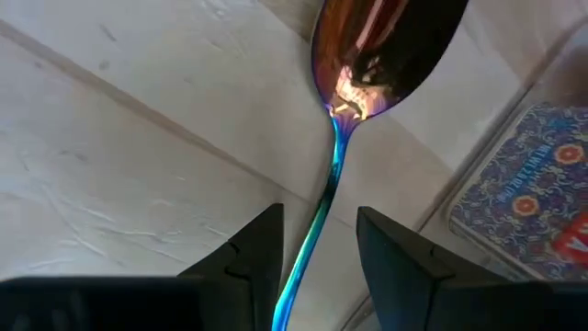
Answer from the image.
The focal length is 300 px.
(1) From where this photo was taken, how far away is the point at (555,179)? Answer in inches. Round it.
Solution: It's about 4 inches away.
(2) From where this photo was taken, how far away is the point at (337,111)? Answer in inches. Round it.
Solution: It's about 4 inches away.
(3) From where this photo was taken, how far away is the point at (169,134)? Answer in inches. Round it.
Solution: It's about 4 inches away.
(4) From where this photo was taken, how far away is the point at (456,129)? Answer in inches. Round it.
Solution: It's about 5 inches away.
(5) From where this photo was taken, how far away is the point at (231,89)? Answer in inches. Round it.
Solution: It's about 4 inches away.
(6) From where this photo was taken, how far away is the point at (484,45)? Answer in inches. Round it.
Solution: It's about 4 inches away.
